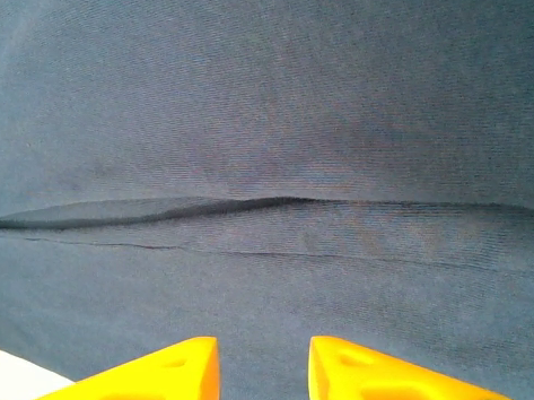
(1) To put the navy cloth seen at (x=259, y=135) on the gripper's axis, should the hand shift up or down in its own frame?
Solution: up
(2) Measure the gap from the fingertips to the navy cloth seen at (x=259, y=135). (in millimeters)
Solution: 70 millimeters
